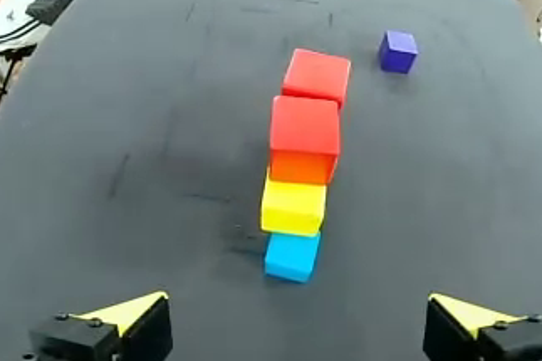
**Question:** left or right: which way does the red cube at x=316, y=74 go to reach the purple cube at x=398, y=54?
(A) right
(B) left
**Answer:** A

**Question:** Is the width of the red cube at x=316, y=74 smaller than 2 centimeters?
(A) Yes
(B) No
**Answer:** B

**Question:** Is the yellow cube at x=292, y=205 broader than 1 centimeter?
(A) No
(B) Yes
**Answer:** B

**Question:** quick one: does the purple cube at x=398, y=54 move right or left to get to the yellow cube at x=292, y=205?
(A) left
(B) right
**Answer:** A

